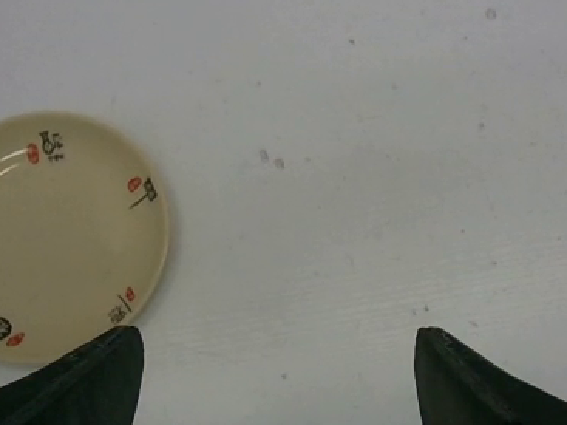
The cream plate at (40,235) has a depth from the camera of 0.36 meters.
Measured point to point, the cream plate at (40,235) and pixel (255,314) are 0.14 meters apart.
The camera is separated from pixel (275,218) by 0.37 meters.
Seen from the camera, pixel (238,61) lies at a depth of 0.40 meters.
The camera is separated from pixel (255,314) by 0.36 meters.
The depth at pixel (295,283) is 0.36 meters.
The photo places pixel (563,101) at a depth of 0.40 meters.
